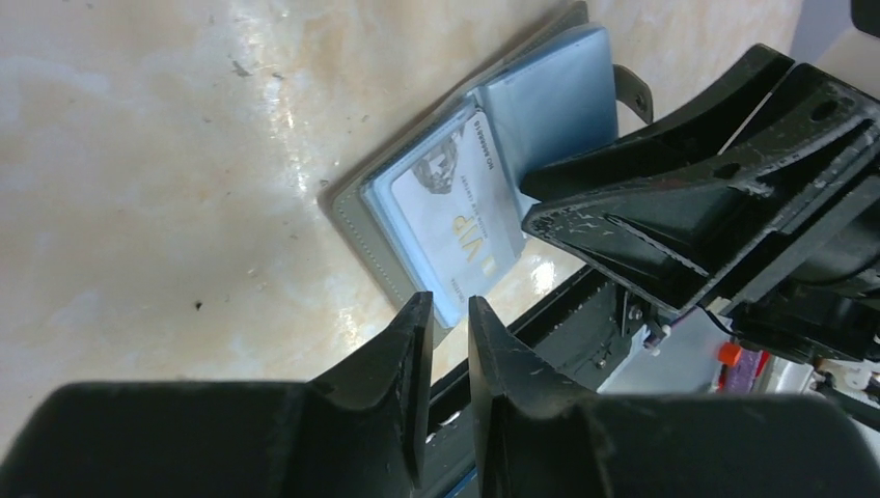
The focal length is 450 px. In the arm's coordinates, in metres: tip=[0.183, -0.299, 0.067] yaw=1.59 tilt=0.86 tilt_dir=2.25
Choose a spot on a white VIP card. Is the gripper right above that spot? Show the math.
White VIP card: at (454, 196)
Spot straight below the gripper: (357, 258)
Gap right in the picture ~ 0.042 m
Gap up in the picture ~ 0.021 m
Picture right, in the arm's axes = (cos(yaw), sin(yaw)) = (cos(1.59), sin(1.59)) = (-0.019, 1.000)
Picture up, in the arm's axes = (-sin(yaw), cos(yaw)) = (-1.000, -0.019)
Move = gap right * picture right + gap up * picture up = 0.042 * (-0.019, 1.000) + 0.021 * (-1.000, -0.019) = (-0.022, 0.042) m
Goal = tip + move = (0.183, -0.299) + (-0.022, 0.042) = (0.161, -0.257) m
Length of the move = sqrt((-0.022)**2 + 0.042**2) = 0.047 m
Lined up (within 0.02 m)? 0.047 >= 0.02, so no
